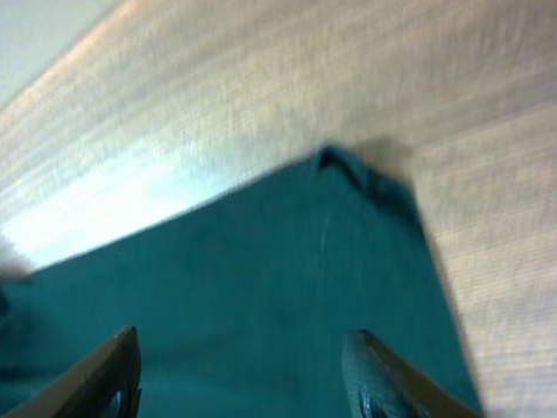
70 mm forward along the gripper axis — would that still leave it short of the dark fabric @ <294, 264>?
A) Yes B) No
A
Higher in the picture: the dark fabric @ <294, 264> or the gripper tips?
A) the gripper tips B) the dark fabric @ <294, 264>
B
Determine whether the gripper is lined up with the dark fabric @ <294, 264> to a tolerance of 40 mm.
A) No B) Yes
A
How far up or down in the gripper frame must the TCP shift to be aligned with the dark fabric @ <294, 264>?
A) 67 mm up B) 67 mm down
B
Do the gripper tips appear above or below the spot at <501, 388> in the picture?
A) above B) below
A
